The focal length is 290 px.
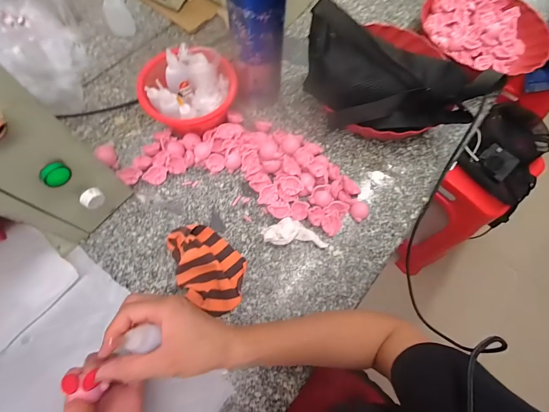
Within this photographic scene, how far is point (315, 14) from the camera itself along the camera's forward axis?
1.346 ft

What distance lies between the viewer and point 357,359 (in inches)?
13.06

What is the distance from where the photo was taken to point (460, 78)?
43.8 cm

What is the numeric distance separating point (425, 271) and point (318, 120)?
99.7 centimetres

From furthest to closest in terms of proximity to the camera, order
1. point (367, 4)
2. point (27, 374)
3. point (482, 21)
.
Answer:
1. point (367, 4)
2. point (482, 21)
3. point (27, 374)

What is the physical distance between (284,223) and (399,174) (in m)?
0.22

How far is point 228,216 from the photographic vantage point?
45.0cm

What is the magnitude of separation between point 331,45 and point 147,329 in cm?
43.1

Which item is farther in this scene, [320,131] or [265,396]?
[320,131]

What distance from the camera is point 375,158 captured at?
0.50 m

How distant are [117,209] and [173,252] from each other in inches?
4.62

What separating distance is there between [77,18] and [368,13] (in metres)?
0.62

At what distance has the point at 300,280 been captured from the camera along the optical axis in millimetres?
417

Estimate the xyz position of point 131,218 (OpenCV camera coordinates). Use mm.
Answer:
(-219, 20, 443)

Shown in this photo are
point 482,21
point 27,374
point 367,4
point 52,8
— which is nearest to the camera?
point 27,374

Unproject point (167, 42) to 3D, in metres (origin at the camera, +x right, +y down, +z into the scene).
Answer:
(-0.217, -0.331, 0.583)

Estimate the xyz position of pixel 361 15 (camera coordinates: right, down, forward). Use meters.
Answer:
(0.193, -0.421, 0.636)

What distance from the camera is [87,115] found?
51.1 cm

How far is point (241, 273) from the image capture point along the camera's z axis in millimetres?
413

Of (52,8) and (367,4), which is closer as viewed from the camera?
(52,8)

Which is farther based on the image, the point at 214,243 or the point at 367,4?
the point at 367,4

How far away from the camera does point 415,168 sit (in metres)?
0.49

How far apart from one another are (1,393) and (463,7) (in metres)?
0.99
